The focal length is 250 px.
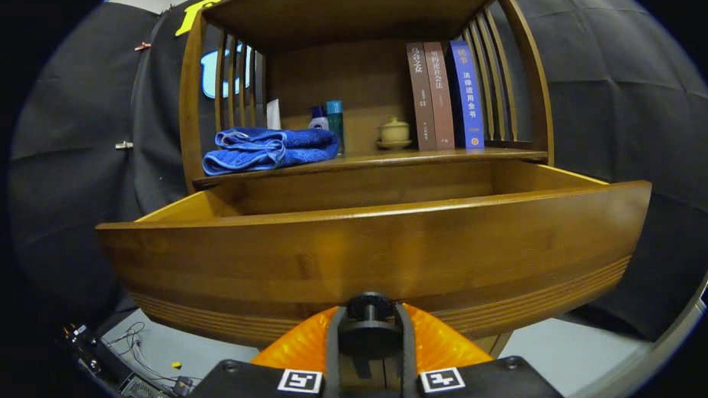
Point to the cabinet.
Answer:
[525,71]

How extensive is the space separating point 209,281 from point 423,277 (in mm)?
148

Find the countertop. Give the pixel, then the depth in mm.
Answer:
(413, 158), 297 mm

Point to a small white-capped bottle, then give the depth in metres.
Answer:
(317, 119), 0.574 metres

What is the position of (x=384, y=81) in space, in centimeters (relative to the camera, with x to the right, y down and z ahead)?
(7.3, -34.8, 58.1)

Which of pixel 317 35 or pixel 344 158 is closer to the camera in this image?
pixel 344 158

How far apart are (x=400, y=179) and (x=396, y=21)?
17.61 inches

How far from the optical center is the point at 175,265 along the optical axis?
0.152 meters

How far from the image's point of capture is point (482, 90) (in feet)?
1.461

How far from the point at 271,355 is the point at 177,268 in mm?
123

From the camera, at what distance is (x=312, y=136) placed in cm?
38.6

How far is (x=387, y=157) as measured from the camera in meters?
0.320

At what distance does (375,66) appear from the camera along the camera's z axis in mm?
572

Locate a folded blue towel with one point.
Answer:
(268,148)

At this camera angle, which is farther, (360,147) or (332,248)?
(360,147)

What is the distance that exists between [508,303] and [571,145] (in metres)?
0.845

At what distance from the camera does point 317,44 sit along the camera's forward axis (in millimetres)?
561

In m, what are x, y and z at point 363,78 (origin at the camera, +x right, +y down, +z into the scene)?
(0.018, -0.359, 0.583)

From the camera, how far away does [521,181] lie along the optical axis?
31.3cm

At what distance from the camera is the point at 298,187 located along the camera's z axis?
1.340 feet

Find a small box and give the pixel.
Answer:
(141, 389)

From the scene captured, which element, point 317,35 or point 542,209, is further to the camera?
point 317,35

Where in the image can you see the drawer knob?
(368,307)
